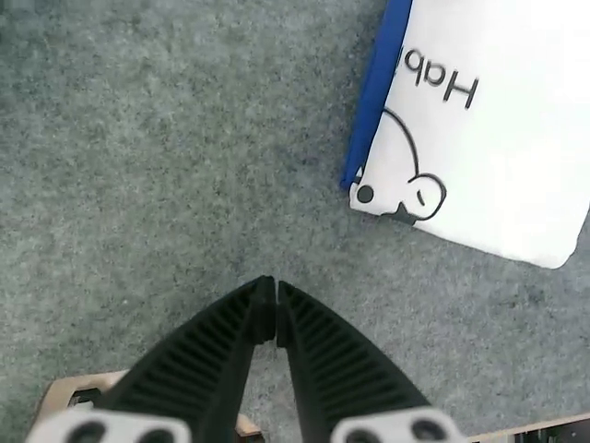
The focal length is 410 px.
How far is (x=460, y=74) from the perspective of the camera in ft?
0.80

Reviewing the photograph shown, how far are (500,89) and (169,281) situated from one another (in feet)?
0.76

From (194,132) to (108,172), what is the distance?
55mm

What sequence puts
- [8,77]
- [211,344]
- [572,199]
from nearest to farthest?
[211,344] → [8,77] → [572,199]

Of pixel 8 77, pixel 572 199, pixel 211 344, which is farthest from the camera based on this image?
pixel 572 199

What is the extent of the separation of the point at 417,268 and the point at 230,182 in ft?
0.45

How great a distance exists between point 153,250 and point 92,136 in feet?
0.24

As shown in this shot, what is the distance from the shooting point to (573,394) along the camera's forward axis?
319mm

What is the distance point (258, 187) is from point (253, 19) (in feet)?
0.32

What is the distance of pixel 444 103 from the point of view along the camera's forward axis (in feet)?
0.80

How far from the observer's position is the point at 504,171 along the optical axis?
0.26 m

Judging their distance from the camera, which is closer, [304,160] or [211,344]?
[211,344]

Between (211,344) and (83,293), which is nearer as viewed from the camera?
(211,344)

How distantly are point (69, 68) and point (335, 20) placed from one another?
156 mm

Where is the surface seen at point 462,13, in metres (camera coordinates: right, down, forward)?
(0.091, -0.120, 0.240)

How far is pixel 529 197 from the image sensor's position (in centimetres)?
26.2

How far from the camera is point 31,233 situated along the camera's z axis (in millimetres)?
241

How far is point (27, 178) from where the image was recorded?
0.779 ft

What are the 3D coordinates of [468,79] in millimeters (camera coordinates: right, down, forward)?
(97, -84, 246)

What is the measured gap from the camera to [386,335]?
0.29m

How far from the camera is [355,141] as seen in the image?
0.25 meters

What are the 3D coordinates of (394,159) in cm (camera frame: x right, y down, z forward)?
(5.3, -3.7, 24.5)

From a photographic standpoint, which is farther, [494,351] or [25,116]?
[494,351]
